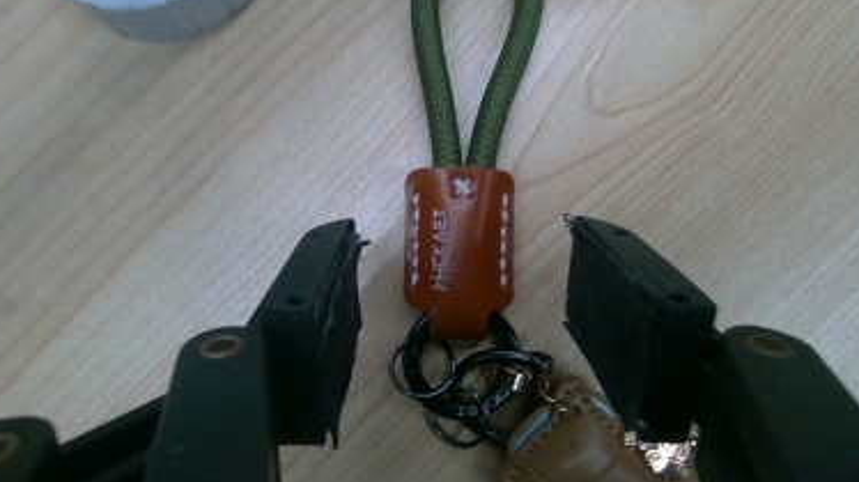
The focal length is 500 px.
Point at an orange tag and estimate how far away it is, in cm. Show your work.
Location: (458, 285)
Edges: (459, 168), (459, 338)
Size in pixels = 338 − 168 = 170 px
Real size ≈ 3.9 cm
Depth = focal length × real size ÷ size in pixels = 500 × 3.9 ÷ 170 = 11.5 cm
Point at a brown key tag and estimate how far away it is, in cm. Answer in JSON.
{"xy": [573, 464], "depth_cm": 10.7}
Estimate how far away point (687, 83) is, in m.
0.124
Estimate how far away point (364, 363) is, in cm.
12.3
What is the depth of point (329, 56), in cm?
12.9
